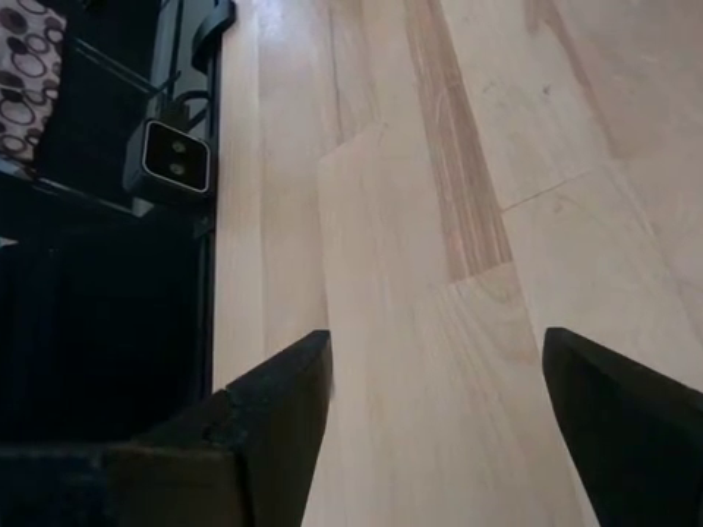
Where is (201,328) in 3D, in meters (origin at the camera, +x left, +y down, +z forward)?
(0.091, 0.040, 0.297)

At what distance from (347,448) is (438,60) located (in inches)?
7.30

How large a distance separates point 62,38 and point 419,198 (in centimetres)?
302.5

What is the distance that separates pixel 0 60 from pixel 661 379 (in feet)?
9.570

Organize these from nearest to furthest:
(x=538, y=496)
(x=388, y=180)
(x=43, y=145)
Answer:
(x=538, y=496)
(x=388, y=180)
(x=43, y=145)

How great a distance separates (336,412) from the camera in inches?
8.24

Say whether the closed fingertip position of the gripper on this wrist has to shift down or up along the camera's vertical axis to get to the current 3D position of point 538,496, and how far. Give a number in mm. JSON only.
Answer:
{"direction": "down", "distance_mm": 55}

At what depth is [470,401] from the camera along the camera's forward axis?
0.170 m

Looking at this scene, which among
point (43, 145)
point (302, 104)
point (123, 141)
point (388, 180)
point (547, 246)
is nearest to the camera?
point (547, 246)

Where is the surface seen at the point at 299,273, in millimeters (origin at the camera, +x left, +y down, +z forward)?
(27, 5, 252)

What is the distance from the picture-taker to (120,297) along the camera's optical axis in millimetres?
554

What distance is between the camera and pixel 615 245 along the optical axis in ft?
0.496

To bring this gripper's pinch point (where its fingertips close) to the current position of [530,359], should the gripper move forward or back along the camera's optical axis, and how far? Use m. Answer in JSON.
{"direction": "forward", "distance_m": 0.052}

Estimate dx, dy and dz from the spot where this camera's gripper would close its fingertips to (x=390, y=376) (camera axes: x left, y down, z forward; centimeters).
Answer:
(0.3, 2.7, 8.8)

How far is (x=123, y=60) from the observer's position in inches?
111.69

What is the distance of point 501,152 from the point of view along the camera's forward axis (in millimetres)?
191

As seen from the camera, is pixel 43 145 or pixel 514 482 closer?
pixel 514 482

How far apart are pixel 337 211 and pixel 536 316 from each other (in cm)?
12.0

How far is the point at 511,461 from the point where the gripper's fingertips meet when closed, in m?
0.074

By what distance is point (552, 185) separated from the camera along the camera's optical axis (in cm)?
17.2

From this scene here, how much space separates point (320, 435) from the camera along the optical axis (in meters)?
0.095

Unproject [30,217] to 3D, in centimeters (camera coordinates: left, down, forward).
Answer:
(137.1, -19.7, 213.1)

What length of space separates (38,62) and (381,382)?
113.56 inches

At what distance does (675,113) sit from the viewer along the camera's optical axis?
150mm

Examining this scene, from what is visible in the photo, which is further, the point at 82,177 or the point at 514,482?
the point at 82,177

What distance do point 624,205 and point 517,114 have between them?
0.061 meters
